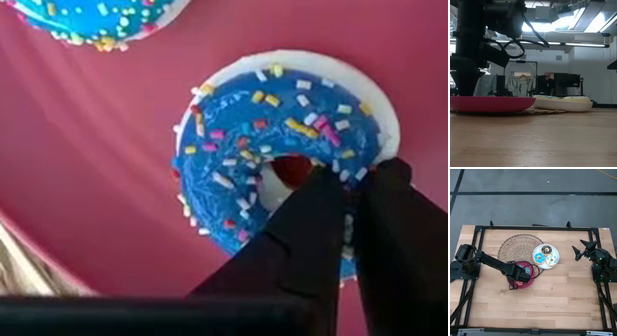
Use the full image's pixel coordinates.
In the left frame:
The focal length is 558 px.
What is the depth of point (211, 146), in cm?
10.7
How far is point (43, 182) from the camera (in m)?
0.12
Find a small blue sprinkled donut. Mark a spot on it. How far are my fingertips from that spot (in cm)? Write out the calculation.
Where the fingertips would meet: at (348, 190), depth ≈ 11.0 cm
Small blue sprinkled donut: at (232, 150), depth ≈ 10.7 cm
Forward = object depth − fingertip depth = 10.7 − 11.0 = -0.3 cm
Right of the fingertips ≈ -2.2 cm
Down from the fingertips ≈ -0.8 cm
Total distance = √(forward² + right² + down²) = √((-0.3)² + (-2.2)² + (-0.8)²) = 2.4 cm
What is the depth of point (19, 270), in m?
0.17
